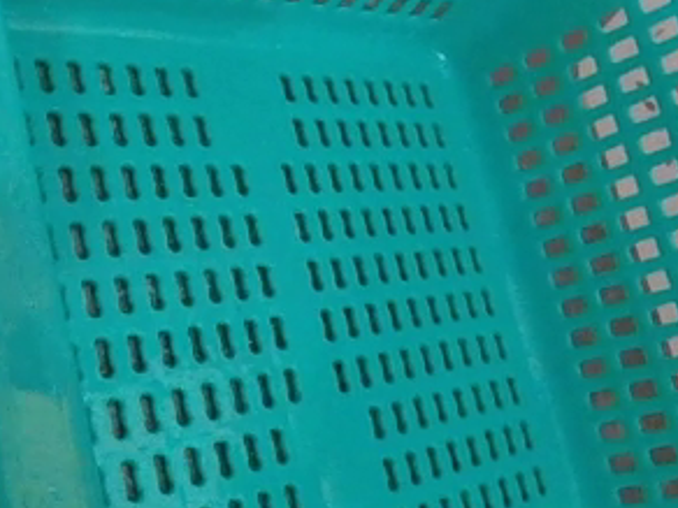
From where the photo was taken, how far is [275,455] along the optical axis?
241 millimetres

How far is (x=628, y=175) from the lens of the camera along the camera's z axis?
12.05 inches

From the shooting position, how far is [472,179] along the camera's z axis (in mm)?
330

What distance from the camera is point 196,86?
263 millimetres

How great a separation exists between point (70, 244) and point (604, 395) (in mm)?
184

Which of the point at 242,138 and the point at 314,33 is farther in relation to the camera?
the point at 314,33

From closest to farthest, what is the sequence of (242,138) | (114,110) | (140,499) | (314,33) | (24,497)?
(24,497), (140,499), (114,110), (242,138), (314,33)

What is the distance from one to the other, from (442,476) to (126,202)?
4.91 inches

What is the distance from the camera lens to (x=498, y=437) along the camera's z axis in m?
0.298

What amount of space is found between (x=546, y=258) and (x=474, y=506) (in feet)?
0.294

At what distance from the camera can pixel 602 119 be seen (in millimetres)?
312

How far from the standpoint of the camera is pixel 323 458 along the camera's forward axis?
0.823 ft

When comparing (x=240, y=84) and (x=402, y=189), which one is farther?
(x=402, y=189)

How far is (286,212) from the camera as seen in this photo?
0.270 m

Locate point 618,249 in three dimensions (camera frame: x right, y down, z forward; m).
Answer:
(0.090, -0.001, 0.307)

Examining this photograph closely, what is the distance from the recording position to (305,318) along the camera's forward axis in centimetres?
26.2

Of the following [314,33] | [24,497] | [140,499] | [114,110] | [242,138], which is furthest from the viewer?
[314,33]

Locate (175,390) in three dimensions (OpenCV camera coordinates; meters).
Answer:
(-0.042, 0.035, 0.229)

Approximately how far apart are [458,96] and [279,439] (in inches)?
6.03

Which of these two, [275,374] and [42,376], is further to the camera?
[275,374]

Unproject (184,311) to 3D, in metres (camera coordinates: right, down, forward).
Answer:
(-0.041, 0.015, 0.236)

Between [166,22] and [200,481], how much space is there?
0.130 meters

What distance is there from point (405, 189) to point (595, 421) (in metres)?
0.099
